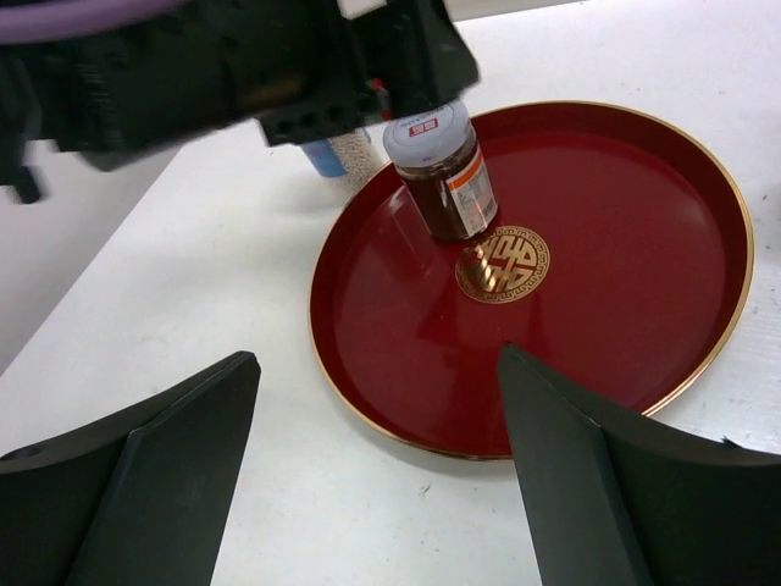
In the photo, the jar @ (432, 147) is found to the right of the gripper.
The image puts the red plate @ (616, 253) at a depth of 32.4 cm.
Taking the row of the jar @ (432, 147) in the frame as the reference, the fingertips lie below it.
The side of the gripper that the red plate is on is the right.
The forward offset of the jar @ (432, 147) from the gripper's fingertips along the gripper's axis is 19.2 cm.
